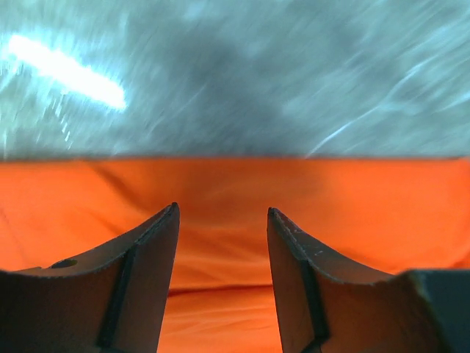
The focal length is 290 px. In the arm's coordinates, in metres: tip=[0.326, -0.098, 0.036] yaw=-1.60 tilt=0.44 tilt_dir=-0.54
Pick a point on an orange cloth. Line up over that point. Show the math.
Orange cloth: at (395, 216)
Where the gripper would land: (215, 188)
Offset right in the image ≈ 0.131 m
Offset up in the image ≈ -0.037 m
Image right, in the arm's axes = (cos(yaw), sin(yaw)) = (cos(-1.60), sin(-1.60)) = (-0.029, -1.000)
Image up, in the arm's axes = (-sin(yaw), cos(yaw)) = (1.000, -0.029)
Move = offset right × image right + offset up × image up = 0.131 × (-0.029, -1.000) + (-0.037) × (1.000, -0.029) = (-0.041, -0.130) m
New position = tip + move = (0.326, -0.098) + (-0.041, -0.130) = (0.285, -0.228) m
Length of the move = √((-0.041)² + (-0.130)²) = 0.136 m
Lined up to begin with (within 0.02 m)? 0.136 ≥ 0.02, so no
